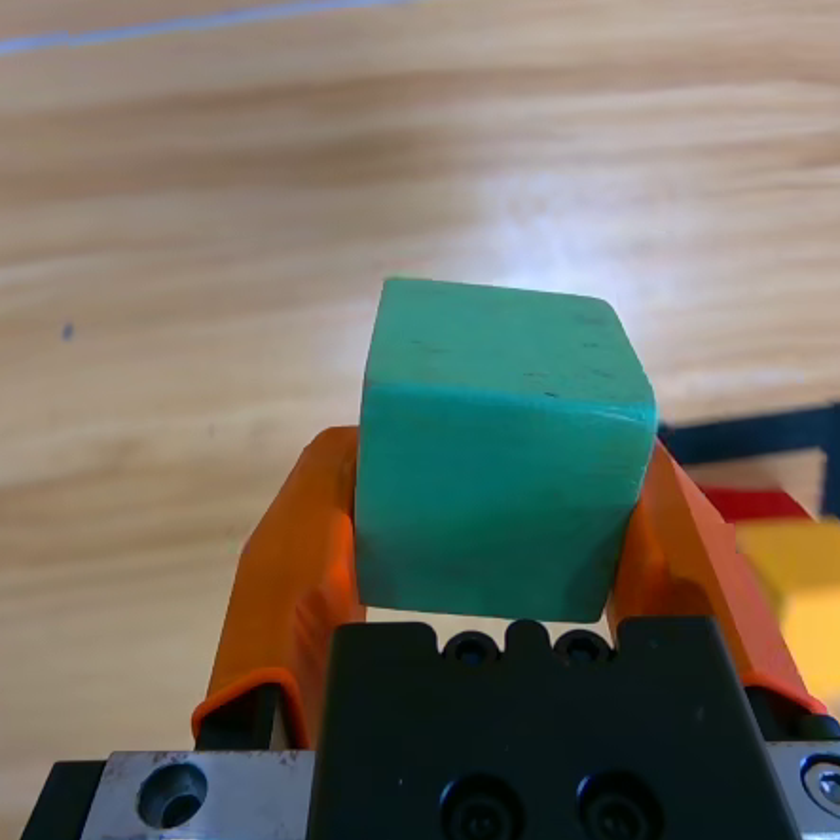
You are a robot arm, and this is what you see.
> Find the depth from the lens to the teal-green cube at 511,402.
0.103 metres
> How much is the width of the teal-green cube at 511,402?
0.041 metres
